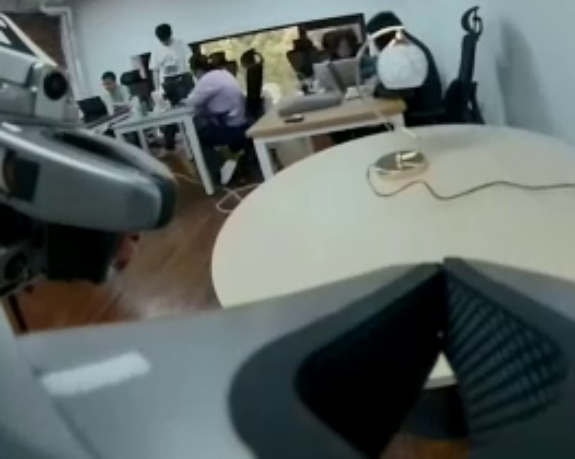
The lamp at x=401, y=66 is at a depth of 0.7 m.
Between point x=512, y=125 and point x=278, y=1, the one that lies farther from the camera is point x=278, y=1.
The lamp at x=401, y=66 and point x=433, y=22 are 3.0 m apart.
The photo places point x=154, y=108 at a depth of 3.0 m.
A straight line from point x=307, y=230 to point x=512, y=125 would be 1.6 m long.
